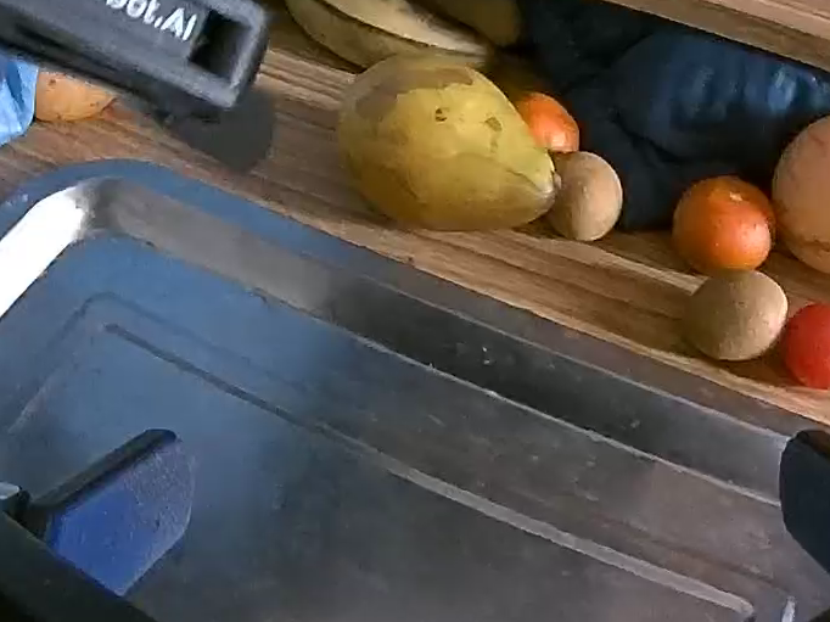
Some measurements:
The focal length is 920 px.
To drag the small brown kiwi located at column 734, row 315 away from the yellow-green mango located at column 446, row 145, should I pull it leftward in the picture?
no

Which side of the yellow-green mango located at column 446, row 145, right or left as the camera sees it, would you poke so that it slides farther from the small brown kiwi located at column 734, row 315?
right

